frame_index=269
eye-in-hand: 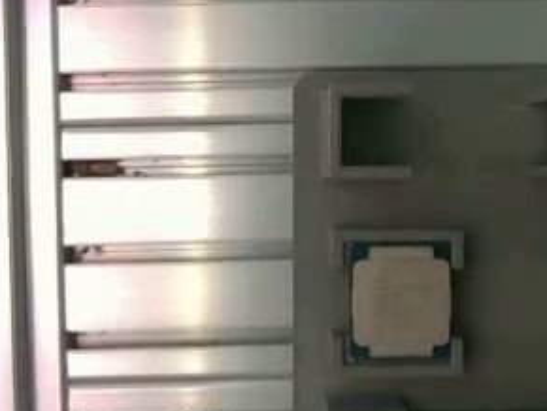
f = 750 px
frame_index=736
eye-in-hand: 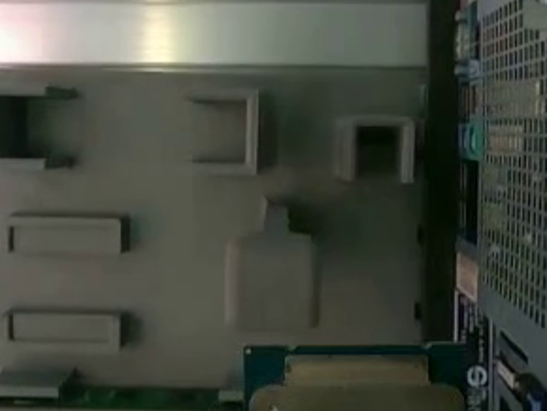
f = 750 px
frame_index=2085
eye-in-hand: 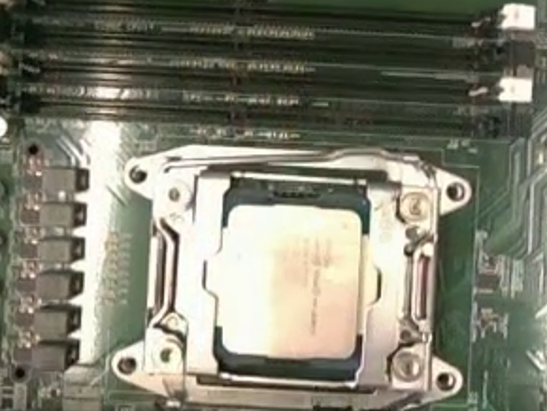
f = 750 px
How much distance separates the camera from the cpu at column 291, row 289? Roughly 0.218 m
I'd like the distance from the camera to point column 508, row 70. Roughly 0.208 m
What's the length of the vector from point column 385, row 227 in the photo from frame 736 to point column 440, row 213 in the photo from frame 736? Roughly 0.028 m
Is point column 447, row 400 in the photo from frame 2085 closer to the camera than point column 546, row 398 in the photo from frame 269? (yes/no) Yes
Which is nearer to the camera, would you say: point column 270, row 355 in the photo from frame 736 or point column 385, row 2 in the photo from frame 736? Point column 270, row 355 in the photo from frame 736
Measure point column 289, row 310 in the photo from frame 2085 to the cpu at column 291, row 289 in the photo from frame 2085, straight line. Roughly 0.006 m
